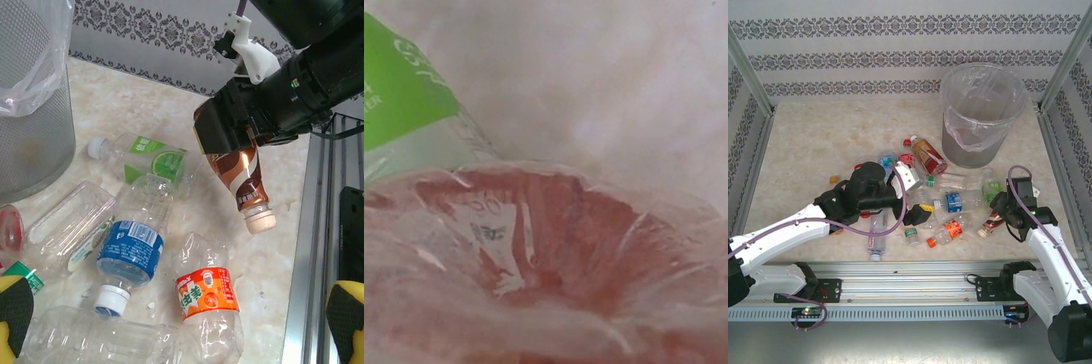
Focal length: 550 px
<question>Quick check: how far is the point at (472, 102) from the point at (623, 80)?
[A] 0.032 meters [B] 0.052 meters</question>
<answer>[B]</answer>
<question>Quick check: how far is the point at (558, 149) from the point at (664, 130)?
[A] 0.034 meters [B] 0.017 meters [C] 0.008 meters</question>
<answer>[A]</answer>
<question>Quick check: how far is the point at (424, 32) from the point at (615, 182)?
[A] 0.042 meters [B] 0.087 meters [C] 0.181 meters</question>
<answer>[B]</answer>
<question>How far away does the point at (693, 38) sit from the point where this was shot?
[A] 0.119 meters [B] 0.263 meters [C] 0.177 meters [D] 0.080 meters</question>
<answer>[C]</answer>
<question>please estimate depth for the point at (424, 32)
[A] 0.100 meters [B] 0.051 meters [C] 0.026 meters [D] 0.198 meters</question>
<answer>[D]</answer>
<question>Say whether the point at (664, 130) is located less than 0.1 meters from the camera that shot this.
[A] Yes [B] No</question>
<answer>[B]</answer>
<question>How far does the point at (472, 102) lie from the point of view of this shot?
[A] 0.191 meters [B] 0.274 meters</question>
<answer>[A]</answer>
